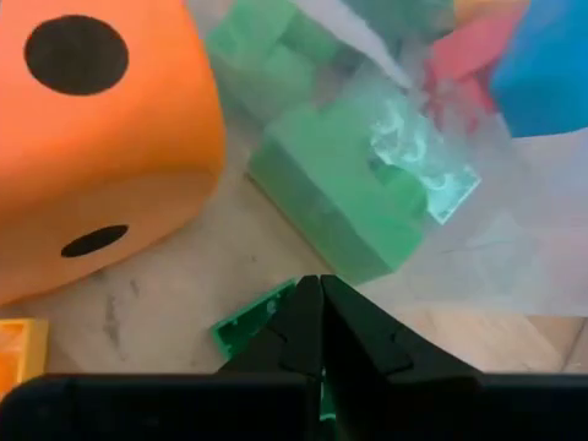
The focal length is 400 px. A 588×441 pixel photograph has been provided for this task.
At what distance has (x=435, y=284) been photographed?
0.575ft

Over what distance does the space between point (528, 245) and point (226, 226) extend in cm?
15.1

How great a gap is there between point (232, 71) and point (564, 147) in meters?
0.197

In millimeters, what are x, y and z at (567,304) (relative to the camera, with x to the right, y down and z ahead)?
(134, 41, 198)

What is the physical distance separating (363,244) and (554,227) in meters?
0.133

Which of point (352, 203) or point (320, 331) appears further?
point (352, 203)

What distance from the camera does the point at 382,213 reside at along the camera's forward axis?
0.140 m

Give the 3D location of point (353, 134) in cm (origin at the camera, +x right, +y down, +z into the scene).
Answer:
(2.2, -3.2, 14.6)

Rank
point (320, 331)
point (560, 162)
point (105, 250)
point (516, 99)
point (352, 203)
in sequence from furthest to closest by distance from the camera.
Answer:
point (560, 162), point (516, 99), point (352, 203), point (105, 250), point (320, 331)

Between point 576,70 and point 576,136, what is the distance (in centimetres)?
11.0

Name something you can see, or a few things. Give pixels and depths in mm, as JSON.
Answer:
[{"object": "flat green plastic block", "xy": [337, 195], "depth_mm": 135}]

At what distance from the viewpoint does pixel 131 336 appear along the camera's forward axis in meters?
0.130

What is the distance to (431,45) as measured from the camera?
0.587 ft

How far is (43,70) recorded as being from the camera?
64 millimetres

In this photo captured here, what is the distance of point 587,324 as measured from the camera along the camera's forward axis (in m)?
0.199

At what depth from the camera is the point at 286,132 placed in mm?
134

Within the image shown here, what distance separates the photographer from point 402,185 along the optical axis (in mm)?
148

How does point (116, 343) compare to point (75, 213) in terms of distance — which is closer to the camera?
point (75, 213)
